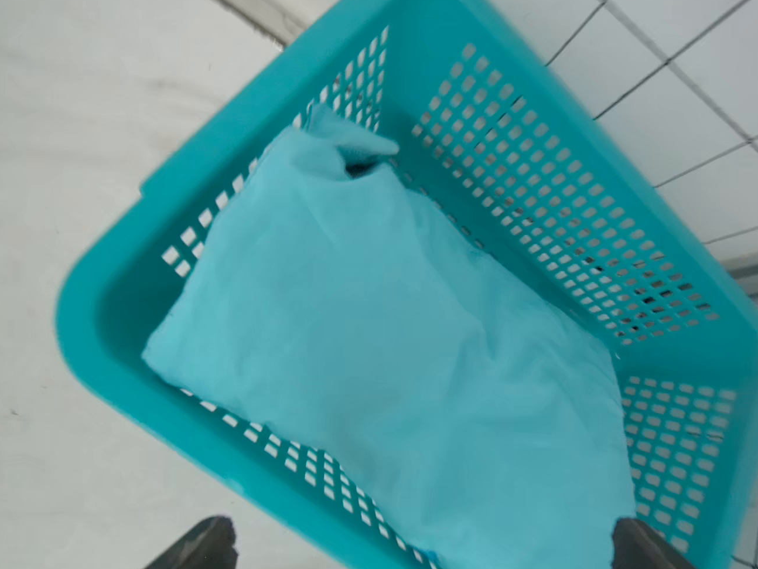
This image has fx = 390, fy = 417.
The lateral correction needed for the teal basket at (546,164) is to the right.
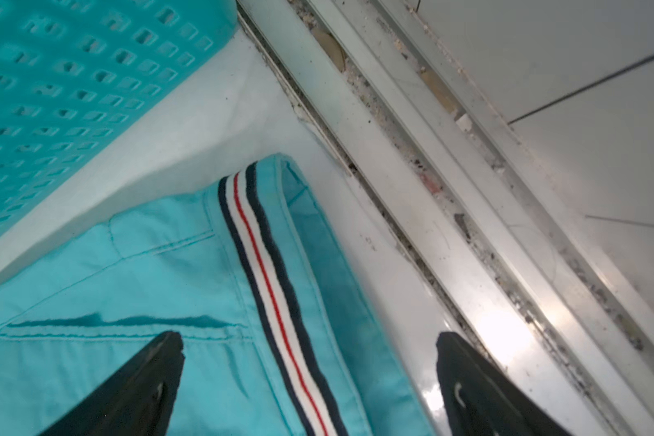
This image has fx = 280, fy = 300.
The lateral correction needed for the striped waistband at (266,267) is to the left.
